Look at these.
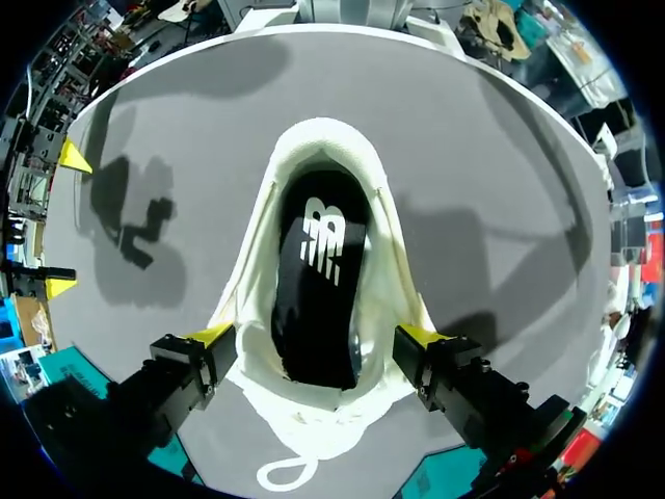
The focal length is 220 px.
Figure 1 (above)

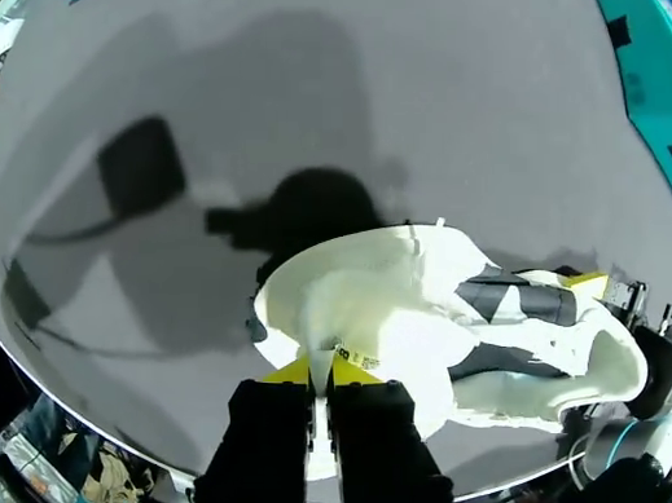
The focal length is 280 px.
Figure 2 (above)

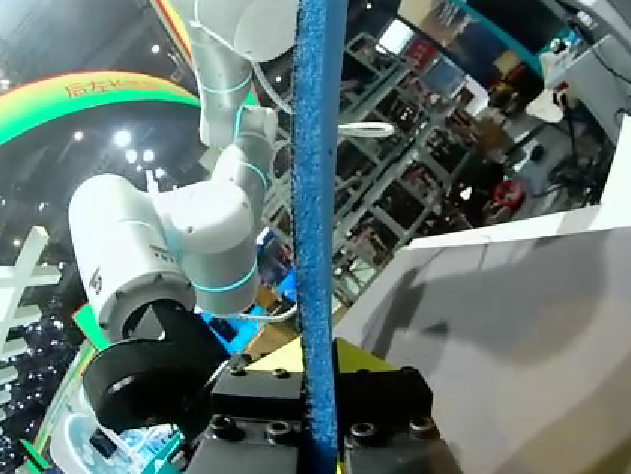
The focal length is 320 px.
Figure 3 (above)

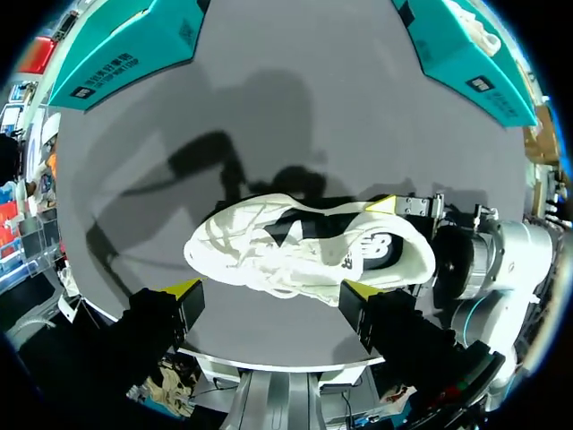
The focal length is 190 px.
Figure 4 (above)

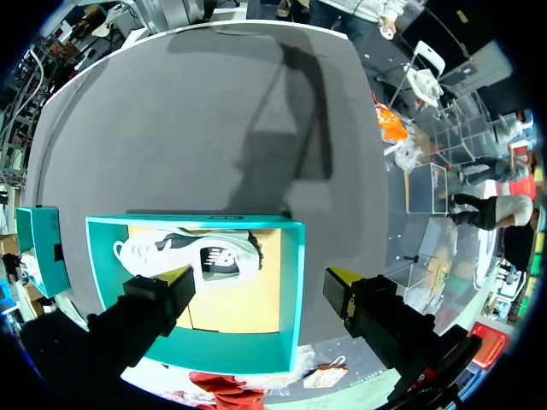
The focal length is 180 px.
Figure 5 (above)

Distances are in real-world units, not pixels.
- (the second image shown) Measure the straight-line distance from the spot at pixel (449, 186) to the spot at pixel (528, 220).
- 0.080 meters
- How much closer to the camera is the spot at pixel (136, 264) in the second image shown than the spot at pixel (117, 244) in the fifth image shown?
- 0.101 meters
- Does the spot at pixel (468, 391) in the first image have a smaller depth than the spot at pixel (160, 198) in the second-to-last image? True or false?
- True
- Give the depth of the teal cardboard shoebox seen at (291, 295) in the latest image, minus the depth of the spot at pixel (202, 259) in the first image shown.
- 0.059 meters
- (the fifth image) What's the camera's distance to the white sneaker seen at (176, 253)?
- 0.254 meters
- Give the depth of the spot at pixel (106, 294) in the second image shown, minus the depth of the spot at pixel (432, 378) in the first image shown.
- 0.117 meters
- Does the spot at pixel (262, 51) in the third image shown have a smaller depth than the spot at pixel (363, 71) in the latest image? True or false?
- True
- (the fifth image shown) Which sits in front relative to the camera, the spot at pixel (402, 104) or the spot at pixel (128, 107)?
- The spot at pixel (128, 107)
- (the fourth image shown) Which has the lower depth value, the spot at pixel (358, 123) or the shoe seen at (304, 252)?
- The shoe seen at (304, 252)
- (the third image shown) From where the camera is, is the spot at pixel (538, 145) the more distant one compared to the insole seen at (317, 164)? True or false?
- True
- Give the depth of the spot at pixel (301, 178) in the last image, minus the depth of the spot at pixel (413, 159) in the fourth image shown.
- 0.146 meters
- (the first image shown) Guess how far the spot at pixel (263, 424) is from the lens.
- 0.197 meters
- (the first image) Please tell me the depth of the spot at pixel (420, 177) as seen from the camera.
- 0.197 meters
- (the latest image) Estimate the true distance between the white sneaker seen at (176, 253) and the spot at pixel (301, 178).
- 0.278 meters
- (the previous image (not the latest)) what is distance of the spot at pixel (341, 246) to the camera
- 0.161 meters
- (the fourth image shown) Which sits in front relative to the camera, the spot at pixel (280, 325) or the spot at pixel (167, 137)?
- The spot at pixel (167, 137)
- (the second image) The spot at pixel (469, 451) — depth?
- 0.239 meters
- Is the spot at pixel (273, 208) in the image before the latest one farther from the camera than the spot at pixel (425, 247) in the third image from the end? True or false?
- False
